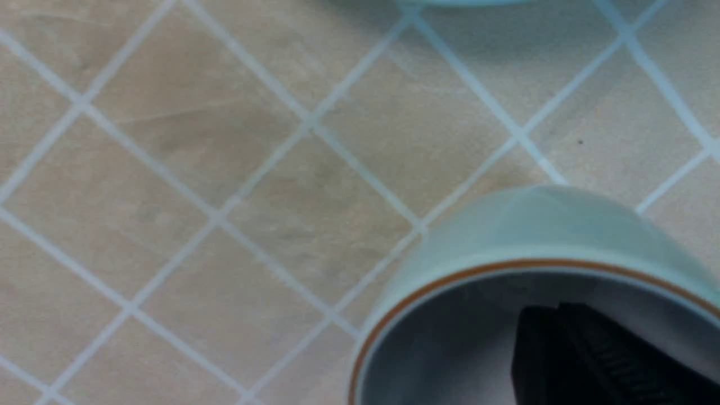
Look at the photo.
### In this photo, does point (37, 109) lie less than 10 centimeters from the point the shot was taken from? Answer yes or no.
No.

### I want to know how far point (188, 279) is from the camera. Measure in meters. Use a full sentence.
In camera coordinates, point (188, 279) has a depth of 0.157 meters.

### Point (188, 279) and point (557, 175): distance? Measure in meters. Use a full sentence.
The straight-line distance between point (188, 279) and point (557, 175) is 0.118 meters.

